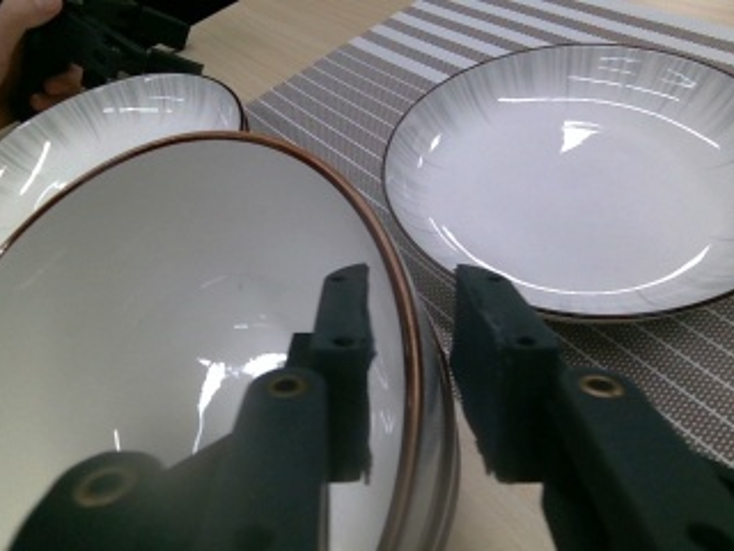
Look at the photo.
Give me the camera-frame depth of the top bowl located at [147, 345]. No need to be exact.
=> Roughly 0.19 meters.
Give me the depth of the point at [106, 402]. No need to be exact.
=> Roughly 0.19 meters.
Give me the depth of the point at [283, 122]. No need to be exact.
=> Roughly 0.34 meters.
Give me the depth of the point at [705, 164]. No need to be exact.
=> Roughly 0.24 meters.
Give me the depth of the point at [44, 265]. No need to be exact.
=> Roughly 0.18 meters.
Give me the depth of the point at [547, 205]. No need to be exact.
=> Roughly 0.25 meters.
